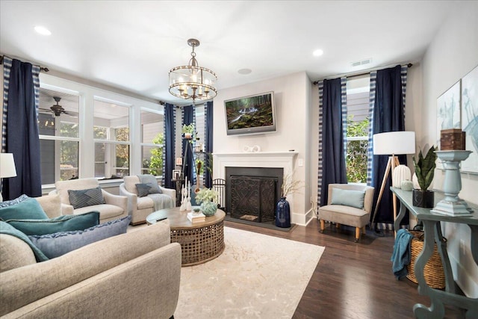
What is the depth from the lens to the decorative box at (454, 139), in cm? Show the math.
Edges: (439, 139), (465, 139)
Physical span across the view ≈ 18.3 cm
Span in the image = 465 − 439 = 26 px
Focal length ≈ 210 px
Depth = focal length × physical span / span in the image = 210 × 18.3 / 26 = 147.8 cm
